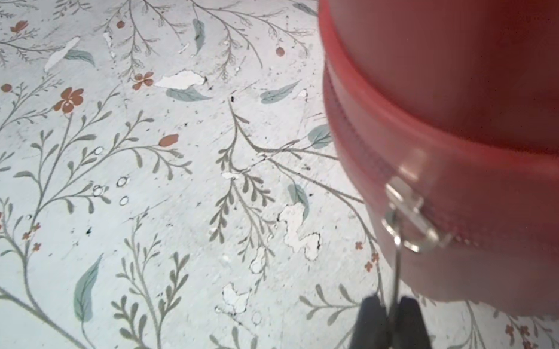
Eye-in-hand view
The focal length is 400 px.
What's the camera depth reading for pixel <134, 348>? Tell me briefly.
The range from the camera to pixel <134, 348> is 21.9cm.
What's the camera depth reading for pixel <164, 85>? Tell me briefly.
The range from the camera to pixel <164, 85> is 28.8cm.
What's the camera depth reading for pixel <64, 312>? Tell me briefly.
The range from the camera to pixel <64, 312> is 23.8cm.
What's the camera depth reading for pixel <269, 42>? Tell me briefly.
The range from the camera to pixel <269, 42> is 28.1cm.
What's the camera depth reading for pixel <263, 181>? Tell me briefly.
The range from the camera to pixel <263, 181> is 23.6cm.
What's the camera depth reading for pixel <234, 332>? Tell me briefly.
The range from the camera to pixel <234, 332> is 20.7cm.
How much distance lies between pixel <164, 85> and pixel <263, 181>, point to point? Tell me briefly.
The vector from pixel <164, 85> to pixel <263, 181> has a length of 10.3cm.
Is pixel <23, 91> less than 10cm from the camera? (yes/no)
no
